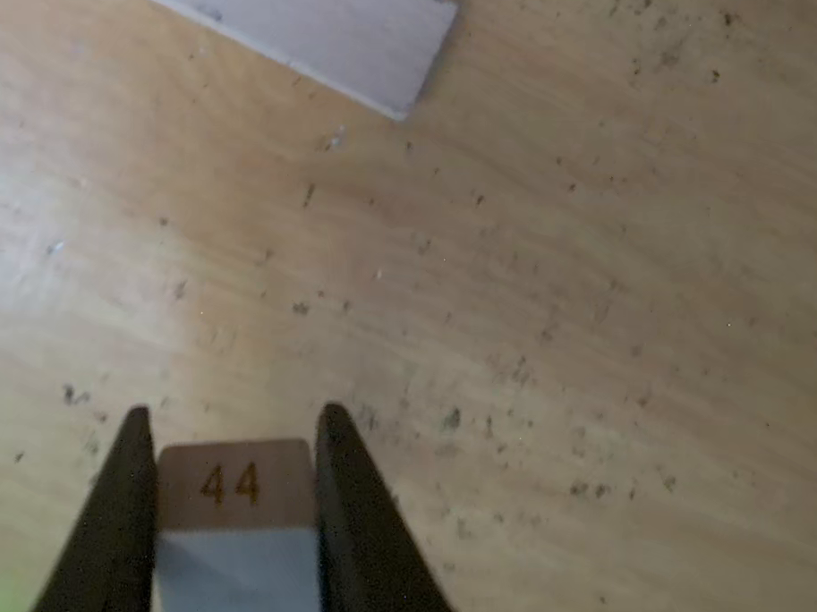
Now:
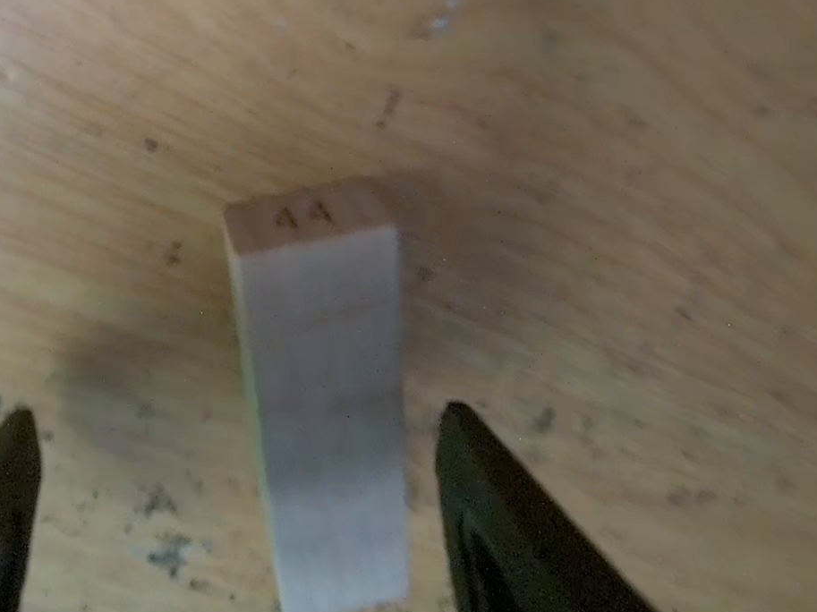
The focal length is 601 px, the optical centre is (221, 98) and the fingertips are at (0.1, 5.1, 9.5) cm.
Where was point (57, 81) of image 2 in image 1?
[107, 186]
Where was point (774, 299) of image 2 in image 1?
[617, 324]
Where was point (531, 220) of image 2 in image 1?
[416, 266]
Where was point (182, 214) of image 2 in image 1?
[185, 265]
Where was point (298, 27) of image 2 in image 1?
[247, 148]
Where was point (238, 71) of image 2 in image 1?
[213, 175]
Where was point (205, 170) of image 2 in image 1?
[197, 236]
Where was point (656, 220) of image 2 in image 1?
[509, 265]
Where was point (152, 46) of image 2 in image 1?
[161, 163]
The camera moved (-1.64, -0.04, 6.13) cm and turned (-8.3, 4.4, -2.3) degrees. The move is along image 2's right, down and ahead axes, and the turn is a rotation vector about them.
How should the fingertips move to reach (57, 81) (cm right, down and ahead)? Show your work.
Match in image 1: (107, 186)
Lens distortion: small, but non-square pixels can throw off triangulation
Depth ≈ 8.5 cm
Right of the camera = (x - centre x) × depth / focal length = (57 - 221) × 8.5 / 601 = -2.3 cm
Down from the camera = (y - centre y) × depth / focal length = (81 - 98) × 8.5 / 601 = -0.2 cm
Offset = (right, down, depth) - fingertips = (-2.3, -0.2, 8.5) - (0.1, 5.1, 9.5) = (-2.4, -5.3, -1.0) cm
Would closing now pinch that exact spot? no
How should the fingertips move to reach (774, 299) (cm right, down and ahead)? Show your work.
Match in image 1: (617, 324)
Lens distortion: small
Without the rotation = (617, 324) rotated by (8.3, -4.4, 2.3) degrees = (532, 235)
Parallax in x = 532 - 774 = -242 px
Pixels from centre = 532 - 221 = 311 px
Depth = (focal length × move right - pixels from centre × move ahead) / parallax = (601 × (-1.64) - 311 × 6.13) / (-242) = (-985.64 - 1906.43) / (-242) = -2892.07 / (-242) = 12.0 cm
Right of the camera ≈ 11.0 cm
Down from the camera ≈ 3.8 cm
Offset = (right, down, depth) - fingertips = (11.0, 3.8, 12.0) - (0.1, 5.1, 9.5) = (10.9, -1.3, 2.5) cm
Would closing now pinch that exact spot? no
